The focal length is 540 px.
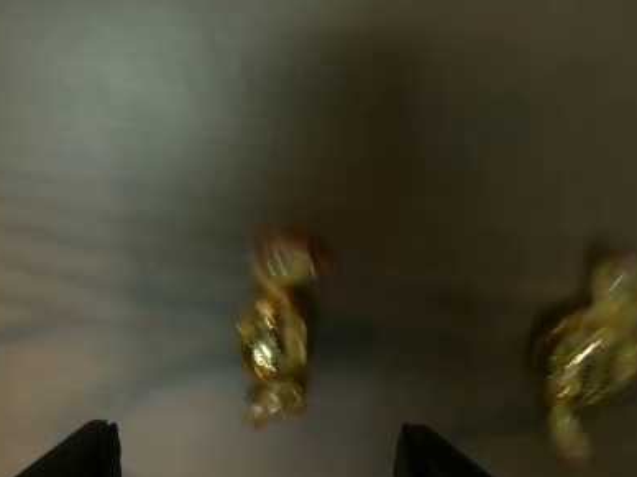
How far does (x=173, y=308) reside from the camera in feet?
0.50

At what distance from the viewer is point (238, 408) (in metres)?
0.16

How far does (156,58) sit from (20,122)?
42 mm

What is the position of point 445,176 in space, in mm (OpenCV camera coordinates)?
(33, -17, 148)

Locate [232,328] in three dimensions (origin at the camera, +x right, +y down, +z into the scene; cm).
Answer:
(-2.5, 2.6, 15.5)

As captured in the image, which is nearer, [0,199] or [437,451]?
[437,451]

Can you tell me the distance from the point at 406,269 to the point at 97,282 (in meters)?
0.09

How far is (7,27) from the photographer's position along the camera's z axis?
0.445 feet

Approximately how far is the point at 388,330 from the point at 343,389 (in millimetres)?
22

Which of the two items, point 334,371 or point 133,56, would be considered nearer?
point 133,56

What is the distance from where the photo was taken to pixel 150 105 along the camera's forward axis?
0.464 feet

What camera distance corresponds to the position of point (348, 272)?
15.3 centimetres

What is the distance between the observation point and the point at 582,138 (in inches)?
5.84

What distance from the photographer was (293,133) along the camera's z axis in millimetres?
145

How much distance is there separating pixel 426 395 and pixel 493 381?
20mm

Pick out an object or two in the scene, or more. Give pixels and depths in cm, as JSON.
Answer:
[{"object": "gold candy", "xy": [276, 330], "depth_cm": 14.5}]

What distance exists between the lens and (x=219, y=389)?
158 mm

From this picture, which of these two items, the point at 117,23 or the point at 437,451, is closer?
the point at 437,451
